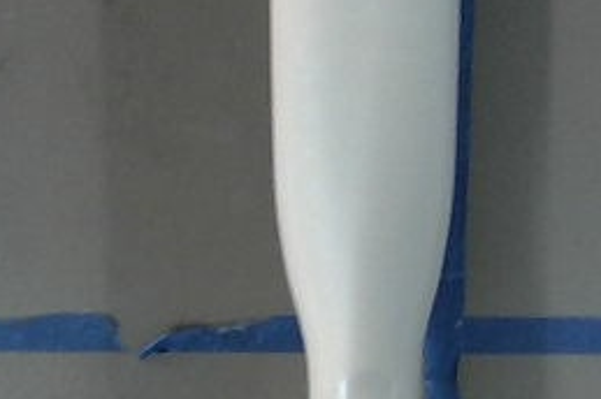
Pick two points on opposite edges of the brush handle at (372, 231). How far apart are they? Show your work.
True span: about 3.3 cm
Endpoints: (281, 231), (444, 231)
Span in the image = 444 - 281 = 163 px
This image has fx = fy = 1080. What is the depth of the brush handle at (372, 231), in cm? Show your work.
Depth = focal length * true span / span in the image = 1080 * 3.3 / 163 = 21.9 cm
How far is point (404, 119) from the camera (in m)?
0.22
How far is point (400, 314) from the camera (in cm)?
21.2
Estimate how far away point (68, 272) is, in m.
0.27
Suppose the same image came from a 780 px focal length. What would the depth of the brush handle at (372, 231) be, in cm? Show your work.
Depth = focal length * true span / span in the image = 780 * 3.3 / 163 = 15.8 cm
